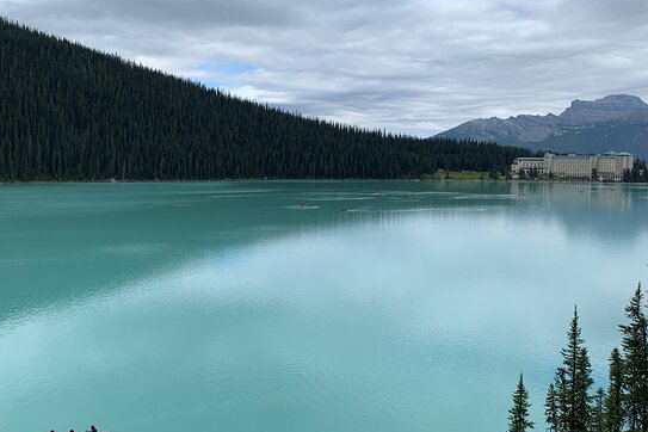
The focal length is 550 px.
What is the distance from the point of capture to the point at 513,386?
2695 cm

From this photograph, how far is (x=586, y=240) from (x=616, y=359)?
206 ft

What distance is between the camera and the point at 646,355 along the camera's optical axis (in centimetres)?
2311

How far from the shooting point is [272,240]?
72.3m

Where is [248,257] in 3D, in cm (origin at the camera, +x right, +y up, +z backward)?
(-815, -444, -5997)

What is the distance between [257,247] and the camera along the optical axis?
66.1 m

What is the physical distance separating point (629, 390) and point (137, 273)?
40.2 meters

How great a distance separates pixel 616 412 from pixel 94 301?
34969mm

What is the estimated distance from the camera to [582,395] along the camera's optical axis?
62.8 feet

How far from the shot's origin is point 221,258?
58811 mm

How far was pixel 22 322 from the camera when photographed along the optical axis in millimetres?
35315

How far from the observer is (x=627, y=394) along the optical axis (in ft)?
77.1

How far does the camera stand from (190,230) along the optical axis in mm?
79170

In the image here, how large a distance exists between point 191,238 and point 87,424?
2020 inches

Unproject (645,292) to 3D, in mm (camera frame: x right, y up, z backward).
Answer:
(26096, -6250, -45257)

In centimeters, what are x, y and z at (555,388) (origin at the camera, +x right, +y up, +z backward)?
(1105, -823, -2671)

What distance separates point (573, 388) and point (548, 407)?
464cm
